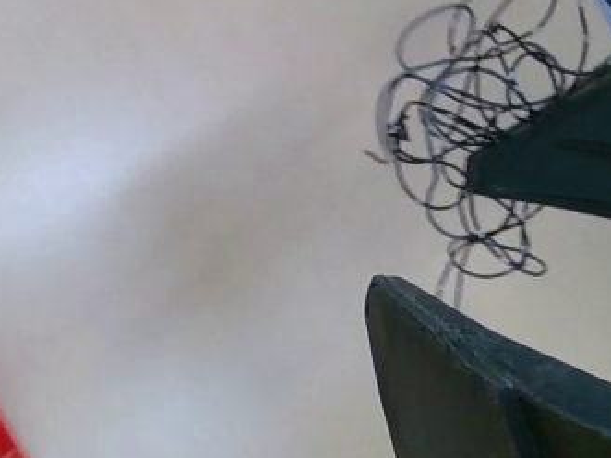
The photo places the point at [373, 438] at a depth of 45cm.
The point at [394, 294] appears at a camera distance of 14cm.
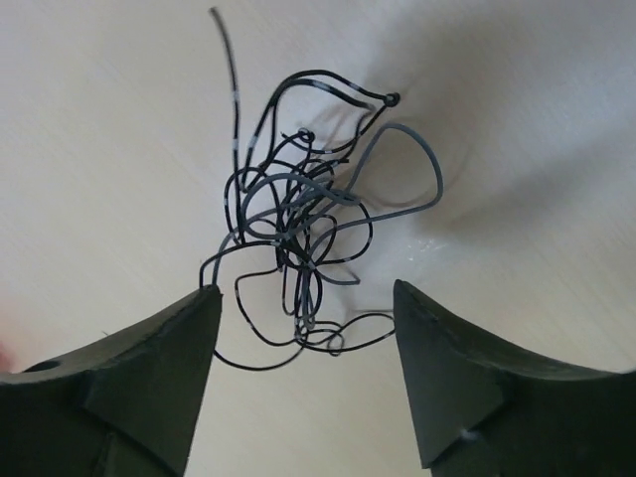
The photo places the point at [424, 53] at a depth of 13cm.
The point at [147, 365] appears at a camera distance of 9cm.
